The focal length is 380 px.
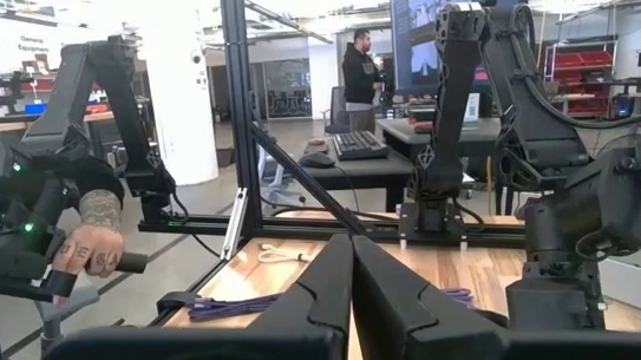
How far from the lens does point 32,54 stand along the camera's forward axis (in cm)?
427.8

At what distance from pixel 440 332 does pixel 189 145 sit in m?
4.516

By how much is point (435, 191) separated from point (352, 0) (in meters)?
4.675

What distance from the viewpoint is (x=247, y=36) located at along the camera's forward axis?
2.397 ft

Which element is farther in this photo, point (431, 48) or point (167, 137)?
point (167, 137)

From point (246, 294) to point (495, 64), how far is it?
45.6 centimetres

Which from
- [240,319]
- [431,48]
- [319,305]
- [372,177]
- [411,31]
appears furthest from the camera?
[411,31]

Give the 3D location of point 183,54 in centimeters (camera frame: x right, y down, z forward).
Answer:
(-146.6, -133.8, 411.2)

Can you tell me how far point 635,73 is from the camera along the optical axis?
4498 millimetres

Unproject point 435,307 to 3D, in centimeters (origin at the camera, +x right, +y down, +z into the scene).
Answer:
(2.0, 2.2, 6.6)

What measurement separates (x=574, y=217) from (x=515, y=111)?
136 mm

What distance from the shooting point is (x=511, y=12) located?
448 millimetres

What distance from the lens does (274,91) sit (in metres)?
5.014

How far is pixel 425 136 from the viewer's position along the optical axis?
1.097m

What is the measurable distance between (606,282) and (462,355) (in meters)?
0.617

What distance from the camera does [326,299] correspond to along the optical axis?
2.69 inches

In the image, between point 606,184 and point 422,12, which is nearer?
point 606,184

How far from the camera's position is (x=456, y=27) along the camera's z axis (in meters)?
0.512

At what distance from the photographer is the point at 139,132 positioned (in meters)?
0.769

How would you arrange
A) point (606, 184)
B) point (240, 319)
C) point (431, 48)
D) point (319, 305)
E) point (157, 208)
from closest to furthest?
point (319, 305)
point (606, 184)
point (240, 319)
point (157, 208)
point (431, 48)

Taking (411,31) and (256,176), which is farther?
(411,31)

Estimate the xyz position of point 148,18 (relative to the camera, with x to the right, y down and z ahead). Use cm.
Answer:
(-181.2, -169.8, 402.8)

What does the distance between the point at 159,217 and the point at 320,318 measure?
0.872 metres
